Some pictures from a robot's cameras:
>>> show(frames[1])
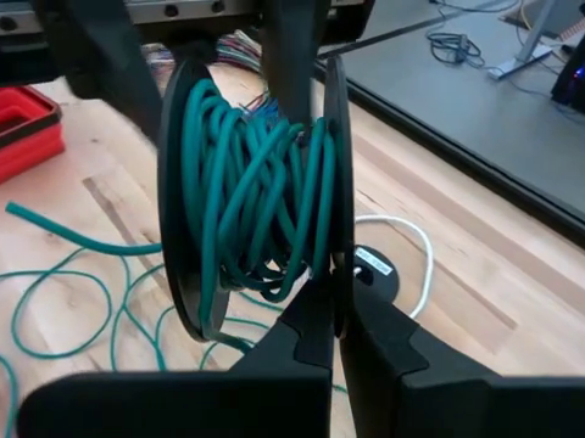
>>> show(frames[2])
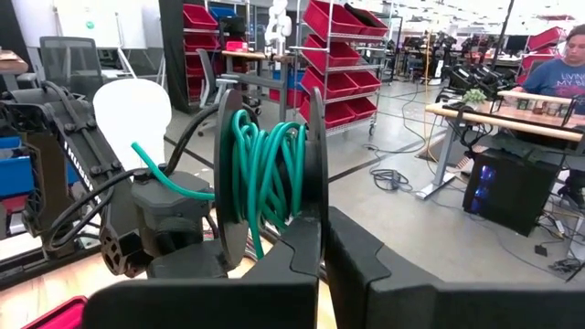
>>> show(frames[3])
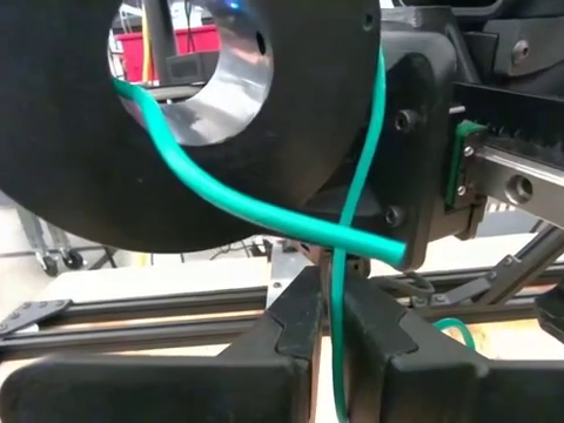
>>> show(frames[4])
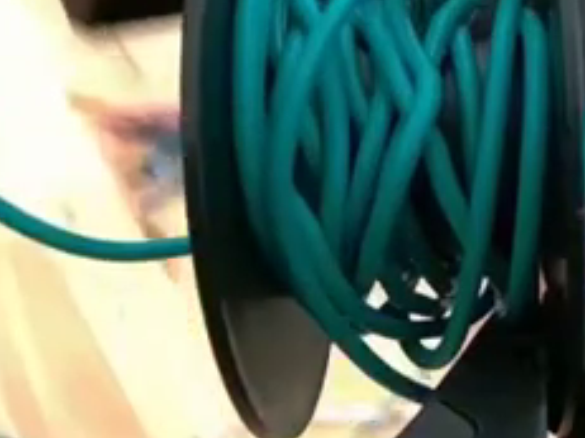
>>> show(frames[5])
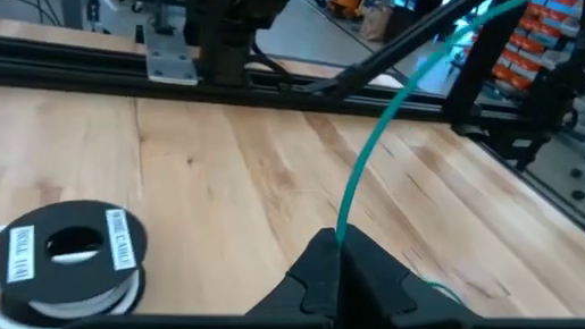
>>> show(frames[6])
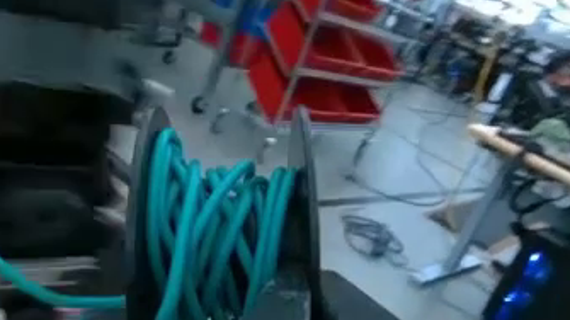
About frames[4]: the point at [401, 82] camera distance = 10 centimeters.
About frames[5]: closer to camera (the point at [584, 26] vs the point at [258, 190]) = The point at [258, 190].
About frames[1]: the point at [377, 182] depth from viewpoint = 45 centimeters.
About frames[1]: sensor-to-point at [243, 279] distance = 10 centimeters.
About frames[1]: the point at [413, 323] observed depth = 7 centimeters.
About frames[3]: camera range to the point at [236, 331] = 39 centimeters.
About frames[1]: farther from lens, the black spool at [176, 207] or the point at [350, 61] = The point at [350, 61].
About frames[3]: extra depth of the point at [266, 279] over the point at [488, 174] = 41 centimeters.
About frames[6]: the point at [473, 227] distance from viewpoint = 281 centimeters.
